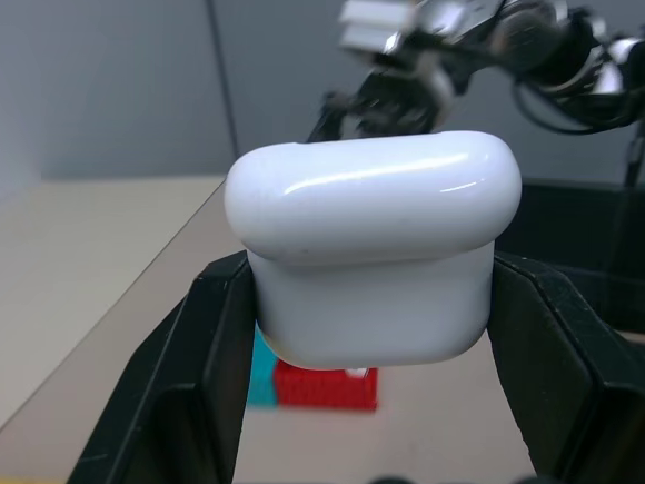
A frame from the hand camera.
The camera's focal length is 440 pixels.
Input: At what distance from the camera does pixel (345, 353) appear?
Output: 0.088 m
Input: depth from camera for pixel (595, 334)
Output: 0.062 m
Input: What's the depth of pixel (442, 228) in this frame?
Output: 0.072 m
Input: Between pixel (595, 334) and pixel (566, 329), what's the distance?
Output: 0.004 m
